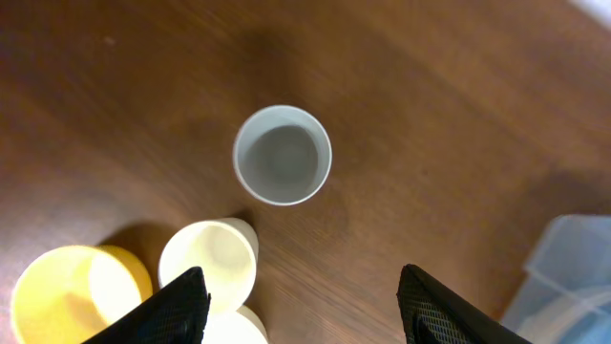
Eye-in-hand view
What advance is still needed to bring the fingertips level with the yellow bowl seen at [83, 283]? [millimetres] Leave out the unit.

172

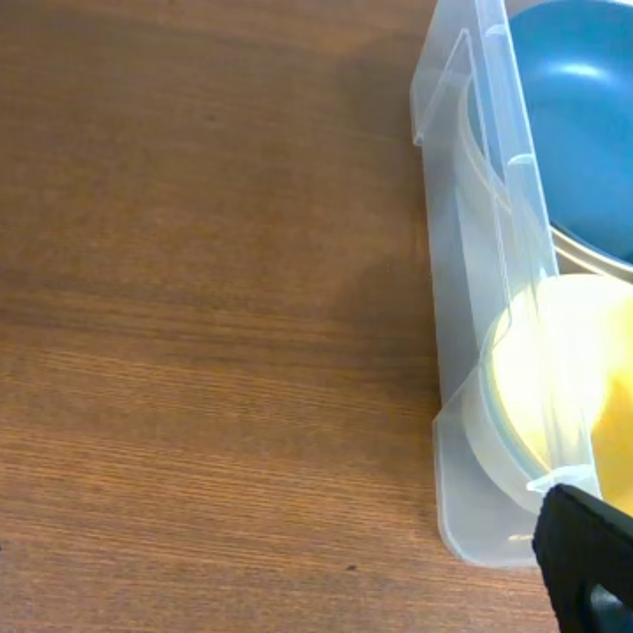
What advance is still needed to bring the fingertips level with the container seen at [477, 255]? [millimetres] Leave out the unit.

199

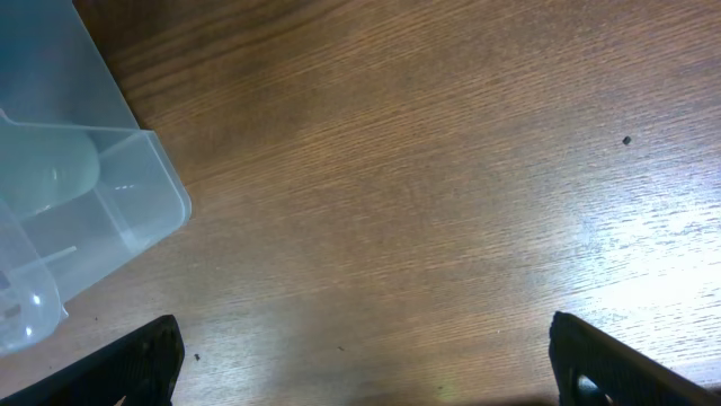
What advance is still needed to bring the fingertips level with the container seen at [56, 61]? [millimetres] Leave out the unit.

216

